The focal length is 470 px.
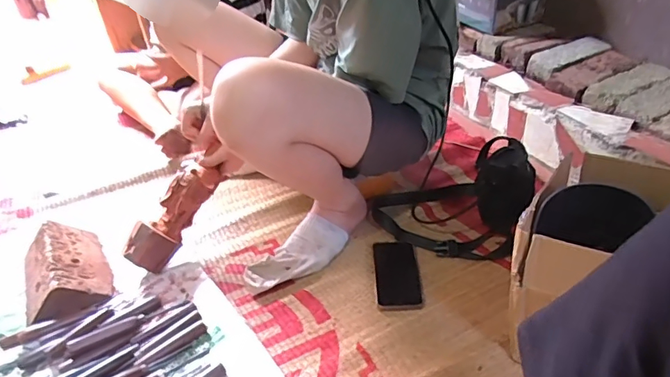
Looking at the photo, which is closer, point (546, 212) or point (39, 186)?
point (546, 212)

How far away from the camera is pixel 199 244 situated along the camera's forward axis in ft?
3.003

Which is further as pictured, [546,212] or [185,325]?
[185,325]

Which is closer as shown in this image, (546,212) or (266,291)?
(546,212)

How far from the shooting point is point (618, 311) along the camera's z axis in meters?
0.196

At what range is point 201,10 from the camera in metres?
0.945

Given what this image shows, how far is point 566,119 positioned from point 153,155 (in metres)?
0.966

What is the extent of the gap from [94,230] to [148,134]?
1.275 ft

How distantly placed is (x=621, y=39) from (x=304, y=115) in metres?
0.909

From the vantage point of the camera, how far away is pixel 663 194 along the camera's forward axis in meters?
0.632

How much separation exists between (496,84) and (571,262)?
0.717m

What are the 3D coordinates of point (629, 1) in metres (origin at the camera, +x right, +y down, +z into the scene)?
(0.658, -0.417, 1.049)

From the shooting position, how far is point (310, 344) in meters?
0.710

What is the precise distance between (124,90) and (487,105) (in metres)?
0.963

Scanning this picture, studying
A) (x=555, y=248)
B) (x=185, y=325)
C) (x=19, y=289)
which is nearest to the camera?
(x=555, y=248)

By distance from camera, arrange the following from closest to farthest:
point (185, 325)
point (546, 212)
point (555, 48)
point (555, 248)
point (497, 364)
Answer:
point (555, 248) → point (546, 212) → point (497, 364) → point (185, 325) → point (555, 48)

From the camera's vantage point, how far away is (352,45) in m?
0.720

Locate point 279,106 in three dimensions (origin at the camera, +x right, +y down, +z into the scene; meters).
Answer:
(-0.068, -0.101, 0.585)

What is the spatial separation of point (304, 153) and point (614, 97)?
72.7 cm

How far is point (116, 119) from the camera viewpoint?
1.377 meters

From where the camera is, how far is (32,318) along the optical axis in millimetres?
762

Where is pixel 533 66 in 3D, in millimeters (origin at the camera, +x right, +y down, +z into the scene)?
(491, -302, 1162)

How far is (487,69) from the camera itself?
1.190 metres
